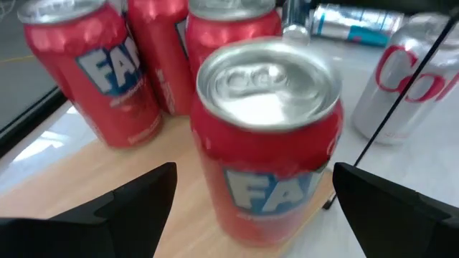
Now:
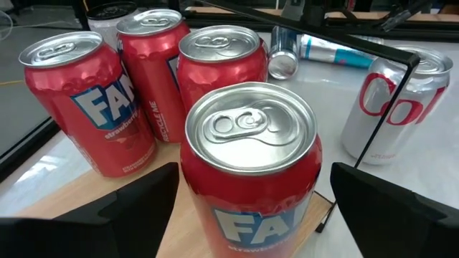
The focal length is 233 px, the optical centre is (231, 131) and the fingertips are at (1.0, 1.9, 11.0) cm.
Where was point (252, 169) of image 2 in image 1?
[269, 125]
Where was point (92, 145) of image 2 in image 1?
[97, 111]
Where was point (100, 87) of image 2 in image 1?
[104, 49]
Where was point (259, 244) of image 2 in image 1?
[271, 212]
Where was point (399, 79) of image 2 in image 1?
[423, 51]
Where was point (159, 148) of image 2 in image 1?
[165, 120]
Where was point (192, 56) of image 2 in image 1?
[202, 15]
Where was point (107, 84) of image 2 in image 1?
[111, 47]
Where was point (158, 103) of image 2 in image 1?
[164, 71]
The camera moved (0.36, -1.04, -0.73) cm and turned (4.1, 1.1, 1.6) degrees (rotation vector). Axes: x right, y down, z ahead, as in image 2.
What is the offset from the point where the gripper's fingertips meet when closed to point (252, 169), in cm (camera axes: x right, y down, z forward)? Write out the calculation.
Same point in image 1: (269, 125)
Lens distortion: small
Corrected for the turn = (269, 125) rotated by (-4.1, -1.1, -1.6) degrees = (264, 141)
Shift in y = 141 - 169 = -28 px
Pixels from centre = 141 - 131 = 10 px
Depth = (focal length * move down - pixels from centre * move ahead) / shift = (233 * (-1.04) - 10 * (-0.73)) / (-28) = (-242.32 - (-7.3)) / (-28) = -235.02 / (-28) = 8.4 cm
Right of the camera = (x - centre x) * depth / focal length = (252 - 231) * 8.4 / 233 = 0.8 cm
Down from the camera = (y - centre y) * depth / focal length = (169 - 131) * 8.4 / 233 = 1.4 cm
Offset = (right, down, depth) - fingertips = (0.8, 1.4, 8.4) - (1.0, 1.9, 11.0) = (-0.2, -0.5, -2.6) cm
Between the fingers? maybe
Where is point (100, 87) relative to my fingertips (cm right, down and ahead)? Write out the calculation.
Same point in image 1: (104, 49)
Lens distortion: small
Corrected for the turn = (104, 49) rotated by (-4.1, -1.1, -1.6) degrees = (99, 70)
Shift in y = 70 - 87 = -17 px
Pixels from centre = 70 - 131 = -61 px
Depth = (focal length * move down - pixels from centre * move ahead) / shift = (233 * (-1.04) - (-61) * (-0.73)) / (-17) = (-242.32 - 44.53) / (-17) = -286.85 / (-17) = 16.9 cm
Right of the camera: about -9.7 cm
Down from the camera: about -3.2 cm
Offset = (right, down, depth) - fingertips = (-9.7, -3.2, 16.9) - (1.0, 1.9, 11.0) = (-10.7, -5.1, 5.9) cm
Between the fingers? no
